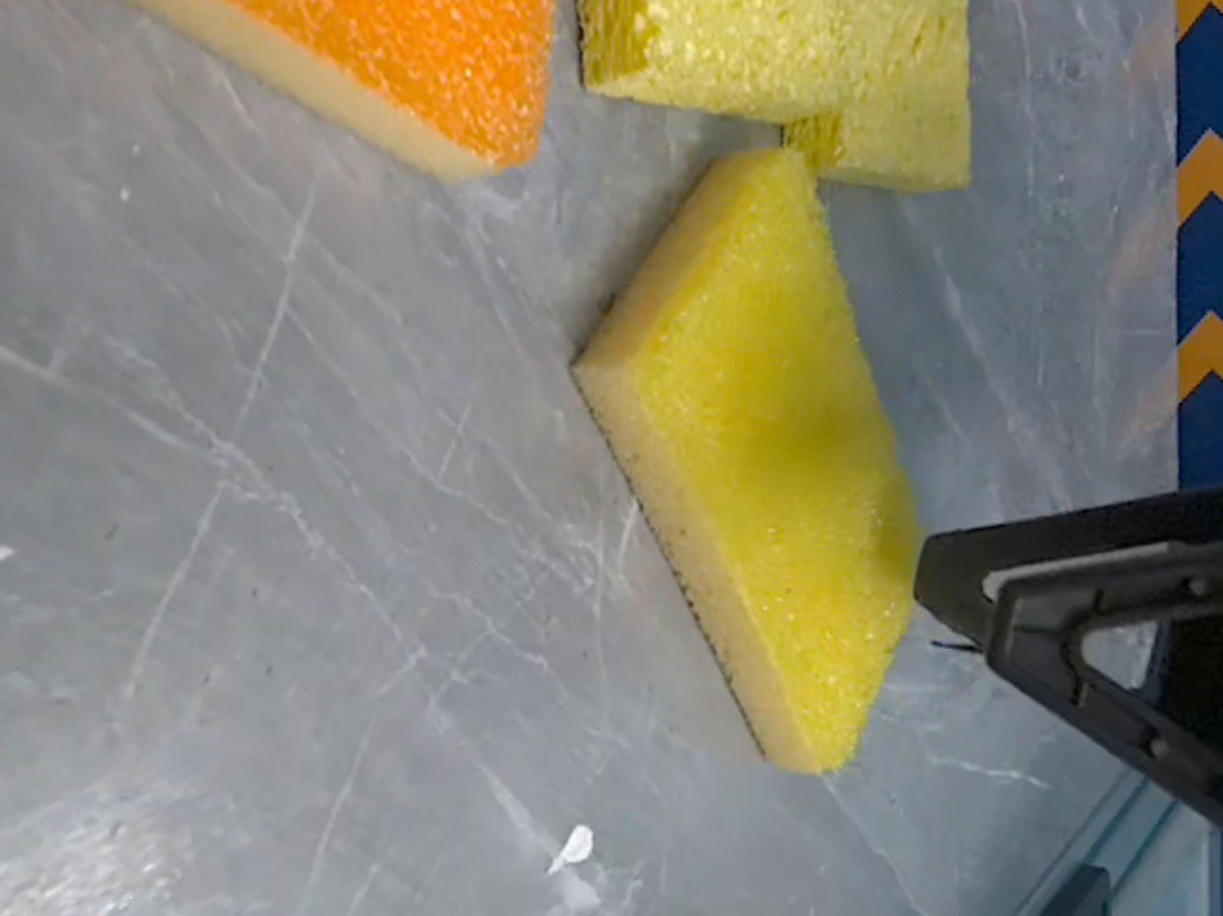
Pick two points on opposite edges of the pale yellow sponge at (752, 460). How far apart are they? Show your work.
True size ~ 12.3 cm
Edge pixels: (676, 218), (847, 759)
Size in pixels = sqrt((847 - 676)**2 + (759 - 218)**2) = 567 px
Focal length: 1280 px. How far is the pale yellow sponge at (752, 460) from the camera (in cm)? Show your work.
Depth = focal length * true size / size in pixels = 1280 * 12.3 / 567 = 27.8 cm
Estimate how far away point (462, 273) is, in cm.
22.0
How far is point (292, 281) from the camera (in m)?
0.191
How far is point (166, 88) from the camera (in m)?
0.173
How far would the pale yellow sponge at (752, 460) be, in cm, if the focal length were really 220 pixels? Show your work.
Depth = focal length * true size / size in pixels = 220 * 12.3 / 567 = 4.8 cm
